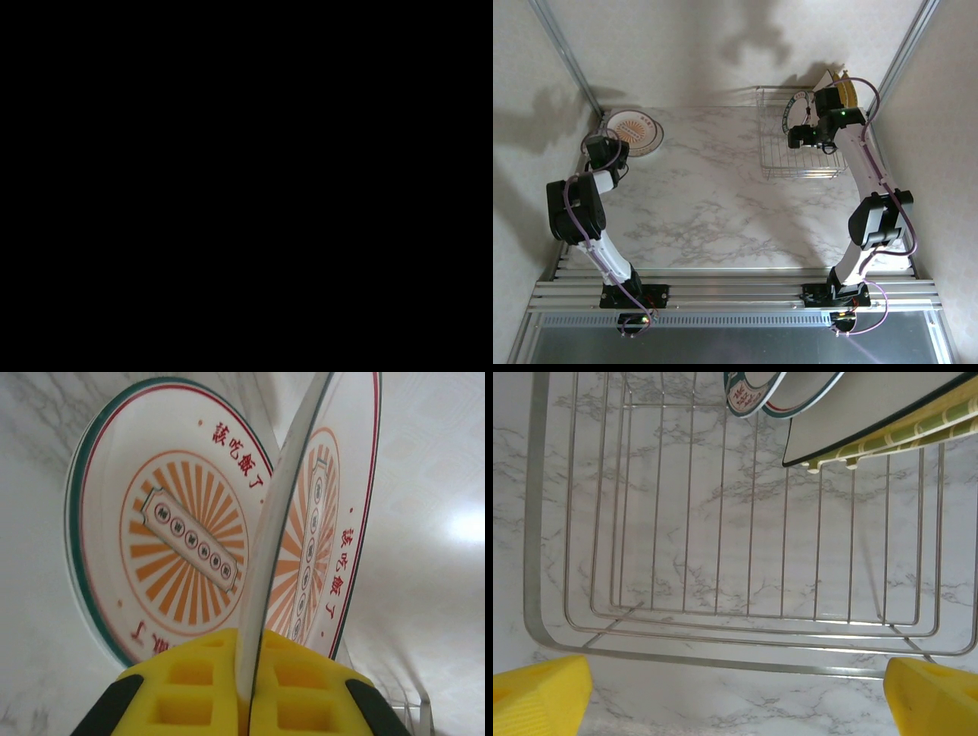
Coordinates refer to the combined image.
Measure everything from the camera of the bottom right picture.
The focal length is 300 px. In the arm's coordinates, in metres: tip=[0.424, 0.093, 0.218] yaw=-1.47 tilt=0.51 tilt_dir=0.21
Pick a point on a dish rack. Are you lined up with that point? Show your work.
Dish rack: pixel (537, 524)
Spot straight below the gripper: (750, 608)
Gap right in the image ≈ -0.146 m
Gap up in the image ≈ 0.067 m
Image right, in the arm's axes = (cos(yaw), sin(yaw)) = (cos(-1.47), sin(-1.47)) = (0.101, -0.995)
Image up, in the arm's axes = (-sin(yaw), cos(yaw)) = (0.995, 0.101)
Move = gap right · image right + gap up · image up = -0.146 · (0.101, -0.995) + 0.067 · (0.995, 0.101) = (0.052, 0.152) m
Goal = tip + move = (0.424, 0.093) + (0.052, 0.152) = (0.476, 0.245) m
Length of the move = √(0.052² + 0.152²) = 0.161 m
Lined up (within 0.02 m)? 0.161 ≥ 0.02, so no
